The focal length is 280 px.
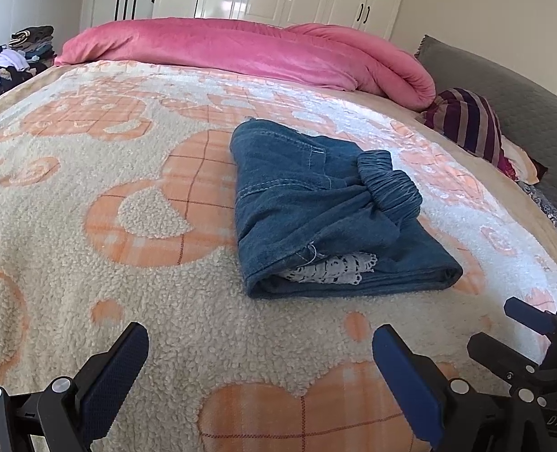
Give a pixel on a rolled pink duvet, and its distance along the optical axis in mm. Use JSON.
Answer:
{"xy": [254, 51], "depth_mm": 741}

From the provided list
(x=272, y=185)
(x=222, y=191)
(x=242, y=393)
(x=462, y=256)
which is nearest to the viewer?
(x=242, y=393)

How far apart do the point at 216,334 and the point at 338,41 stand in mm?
1337

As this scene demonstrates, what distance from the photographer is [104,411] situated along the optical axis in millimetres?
59

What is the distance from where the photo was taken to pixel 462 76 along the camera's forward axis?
137.1 cm

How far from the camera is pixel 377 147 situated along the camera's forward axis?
0.45 meters

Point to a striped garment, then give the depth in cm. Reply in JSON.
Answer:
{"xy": [466, 124], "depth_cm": 90.9}

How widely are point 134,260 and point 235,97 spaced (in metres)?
0.42

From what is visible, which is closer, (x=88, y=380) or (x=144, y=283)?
(x=88, y=380)

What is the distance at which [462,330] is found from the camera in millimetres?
177

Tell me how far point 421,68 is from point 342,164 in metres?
1.30

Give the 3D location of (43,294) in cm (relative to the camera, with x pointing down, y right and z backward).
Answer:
(3.6, -13.3, -11.2)

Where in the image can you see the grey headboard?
(553, 102)

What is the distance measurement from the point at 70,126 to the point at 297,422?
0.39 metres

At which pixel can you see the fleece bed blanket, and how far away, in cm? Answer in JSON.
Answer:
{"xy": [81, 268], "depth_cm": 13.4}

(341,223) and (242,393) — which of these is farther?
(341,223)

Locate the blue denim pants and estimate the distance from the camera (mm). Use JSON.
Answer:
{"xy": [321, 210], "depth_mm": 158}

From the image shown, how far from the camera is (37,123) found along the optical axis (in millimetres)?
259

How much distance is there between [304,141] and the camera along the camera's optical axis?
0.26 m

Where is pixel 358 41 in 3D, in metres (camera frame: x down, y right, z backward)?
(-0.861, 0.381, -1.043)

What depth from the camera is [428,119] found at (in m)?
1.00

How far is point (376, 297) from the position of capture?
0.594ft
